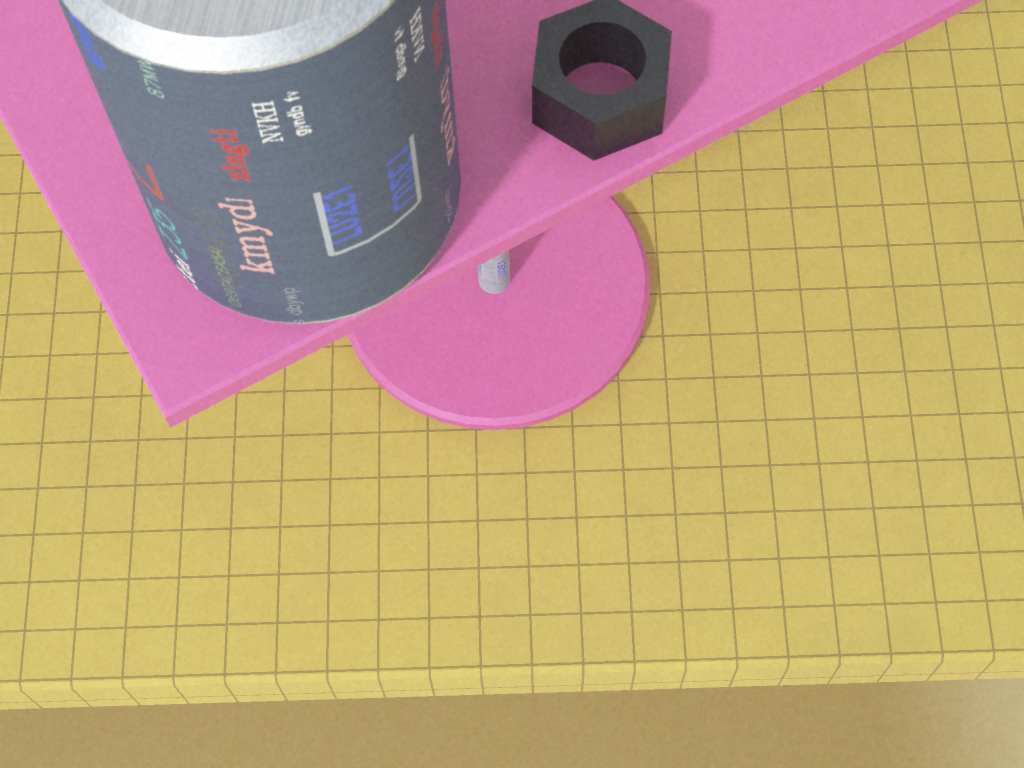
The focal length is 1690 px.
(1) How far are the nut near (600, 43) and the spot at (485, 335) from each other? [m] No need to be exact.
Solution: 0.21 meters
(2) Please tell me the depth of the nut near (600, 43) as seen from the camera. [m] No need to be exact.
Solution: 0.42 meters
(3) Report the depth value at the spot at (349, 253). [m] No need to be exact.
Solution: 0.37 meters
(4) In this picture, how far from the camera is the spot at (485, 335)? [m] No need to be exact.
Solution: 0.61 meters
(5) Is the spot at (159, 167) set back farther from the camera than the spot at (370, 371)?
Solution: no
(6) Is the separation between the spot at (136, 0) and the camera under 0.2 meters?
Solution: no
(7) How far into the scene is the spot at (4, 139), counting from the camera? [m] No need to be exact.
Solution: 0.66 meters
